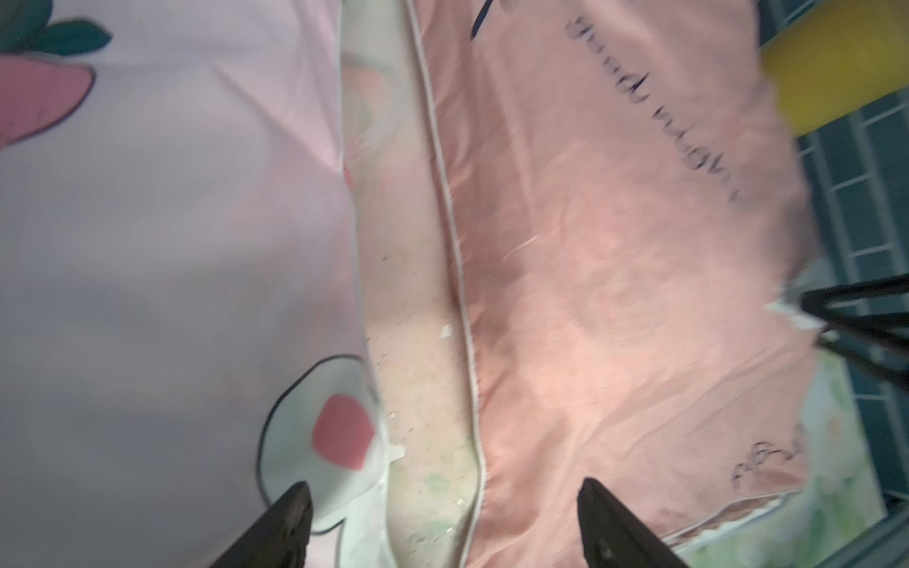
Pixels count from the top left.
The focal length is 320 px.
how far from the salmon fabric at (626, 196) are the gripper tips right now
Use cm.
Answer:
19.5
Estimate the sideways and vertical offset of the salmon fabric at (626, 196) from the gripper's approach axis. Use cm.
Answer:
11.6 right, 4.8 up
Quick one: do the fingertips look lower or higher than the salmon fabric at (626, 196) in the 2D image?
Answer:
lower
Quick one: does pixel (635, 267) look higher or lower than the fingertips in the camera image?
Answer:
higher
